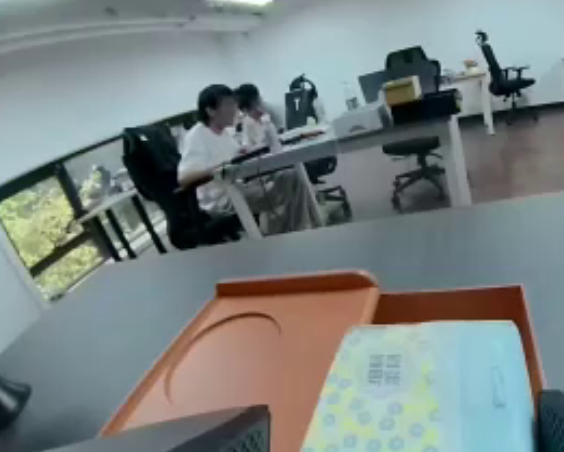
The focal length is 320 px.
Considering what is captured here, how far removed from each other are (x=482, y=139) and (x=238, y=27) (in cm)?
377.2

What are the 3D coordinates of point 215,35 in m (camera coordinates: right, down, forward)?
(-1.174, -2.930, 4.899)

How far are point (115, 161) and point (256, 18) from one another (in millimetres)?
2840

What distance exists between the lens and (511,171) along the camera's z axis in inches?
83.07

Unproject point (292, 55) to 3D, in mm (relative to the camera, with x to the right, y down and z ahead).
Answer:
(54, -2491, 4567)

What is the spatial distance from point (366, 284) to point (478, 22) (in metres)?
4.568

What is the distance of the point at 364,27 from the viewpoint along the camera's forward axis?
3921 mm

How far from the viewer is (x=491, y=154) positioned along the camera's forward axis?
2.516 metres

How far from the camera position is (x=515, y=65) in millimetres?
3194

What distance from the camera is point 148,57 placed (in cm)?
407.3

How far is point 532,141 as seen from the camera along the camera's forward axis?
8.041 feet

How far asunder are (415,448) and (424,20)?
469.9cm

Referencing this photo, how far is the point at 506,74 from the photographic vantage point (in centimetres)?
315.0

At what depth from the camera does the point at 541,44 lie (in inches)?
114.23
